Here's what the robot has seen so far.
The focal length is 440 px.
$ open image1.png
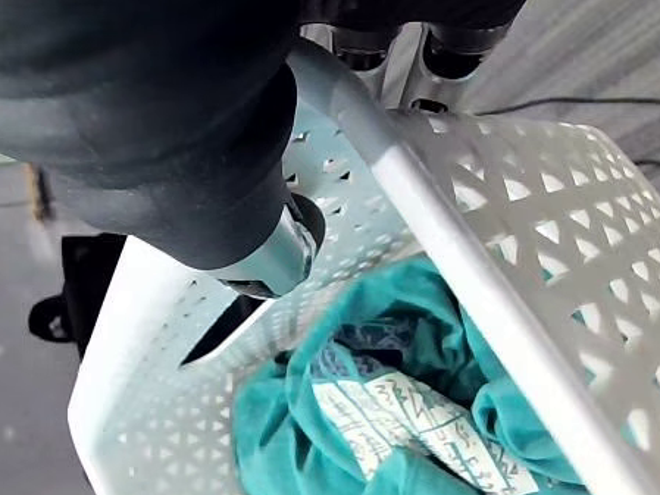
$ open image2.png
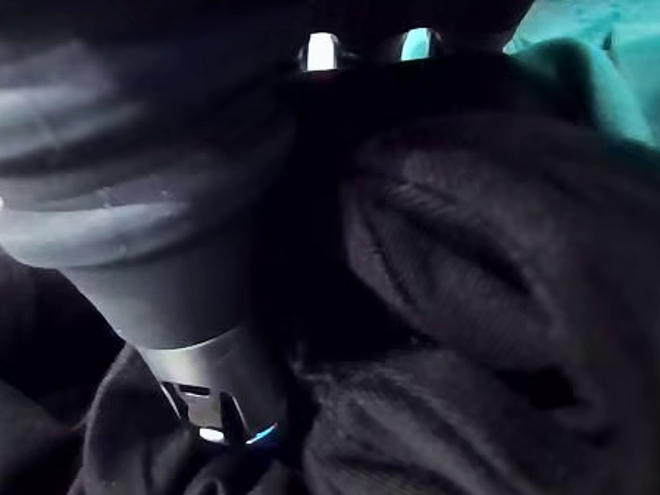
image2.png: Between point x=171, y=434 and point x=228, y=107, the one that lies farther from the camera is point x=171, y=434.
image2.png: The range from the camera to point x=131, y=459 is 7.4 centimeters.
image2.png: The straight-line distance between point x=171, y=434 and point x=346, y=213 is 5.0 centimeters.
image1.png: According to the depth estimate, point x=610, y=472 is 7.6 centimeters from the camera.
